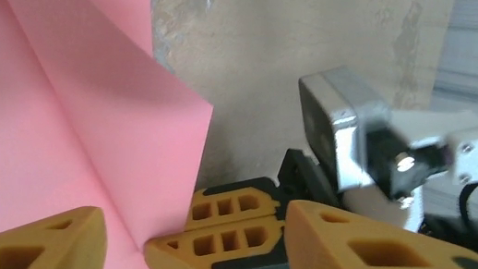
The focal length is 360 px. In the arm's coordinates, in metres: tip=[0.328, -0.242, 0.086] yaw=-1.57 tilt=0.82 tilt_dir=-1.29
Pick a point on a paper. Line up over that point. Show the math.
Paper: at (38, 104)
Spot straight below the gripper: (68, 144)
Offset right in the picture ≈ -0.010 m
Offset up in the picture ≈ 0.019 m
Picture right, in the arm's axes = (cos(yaw), sin(yaw)) = (cos(-1.57), sin(-1.57)) = (0.001, -1.000)
Picture up, in the arm's axes = (-sin(yaw), cos(yaw)) = (1.000, 0.001)
Move = offset right × picture right + offset up × picture up = -0.010 × (0.001, -1.000) + 0.019 × (1.000, 0.001) = (0.019, 0.010) m
Target = tip + move = (0.328, -0.242) + (0.019, 0.010) = (0.347, -0.232) m
Length of the move = √(0.019² + 0.010²) = 0.021 m
Lined up to begin with (within 0.02 m)? 0.021 ≥ 0.02, so no
